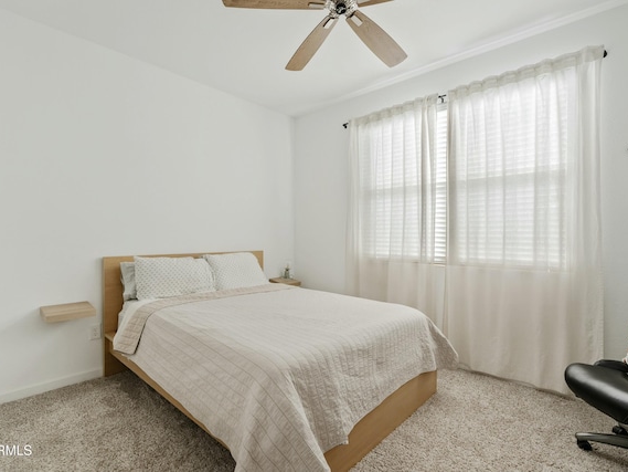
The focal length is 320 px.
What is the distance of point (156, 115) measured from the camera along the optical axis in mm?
2898

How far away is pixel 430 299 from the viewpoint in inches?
115

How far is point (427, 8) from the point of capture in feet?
7.16

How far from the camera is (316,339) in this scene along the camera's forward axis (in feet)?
5.29

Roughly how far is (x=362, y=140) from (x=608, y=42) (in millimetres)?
1926

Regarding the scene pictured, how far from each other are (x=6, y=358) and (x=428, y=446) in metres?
2.75

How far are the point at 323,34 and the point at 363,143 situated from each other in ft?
5.13

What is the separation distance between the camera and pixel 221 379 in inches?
57.1

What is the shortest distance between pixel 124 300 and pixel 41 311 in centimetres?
53

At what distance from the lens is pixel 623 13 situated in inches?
85.0

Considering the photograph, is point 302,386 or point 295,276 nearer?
point 302,386

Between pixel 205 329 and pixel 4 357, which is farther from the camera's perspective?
pixel 4 357

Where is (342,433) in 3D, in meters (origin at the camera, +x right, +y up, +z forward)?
(0.12, -0.86, 1.41)

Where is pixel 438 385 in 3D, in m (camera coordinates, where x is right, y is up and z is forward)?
(0.94, -1.12, 2.46)

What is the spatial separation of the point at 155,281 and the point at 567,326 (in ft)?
10.0

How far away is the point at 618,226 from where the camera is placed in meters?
2.17

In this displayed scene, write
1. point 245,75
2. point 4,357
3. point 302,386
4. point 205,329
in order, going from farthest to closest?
point 245,75 → point 4,357 → point 205,329 → point 302,386

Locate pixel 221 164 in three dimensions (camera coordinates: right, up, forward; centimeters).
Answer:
(-99, 77, 342)

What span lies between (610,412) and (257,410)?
1544mm

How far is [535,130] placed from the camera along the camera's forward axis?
2402mm

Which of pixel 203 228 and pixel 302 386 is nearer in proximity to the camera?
pixel 302 386

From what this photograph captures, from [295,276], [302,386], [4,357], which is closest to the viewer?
[302,386]

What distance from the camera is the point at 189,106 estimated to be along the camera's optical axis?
313 centimetres
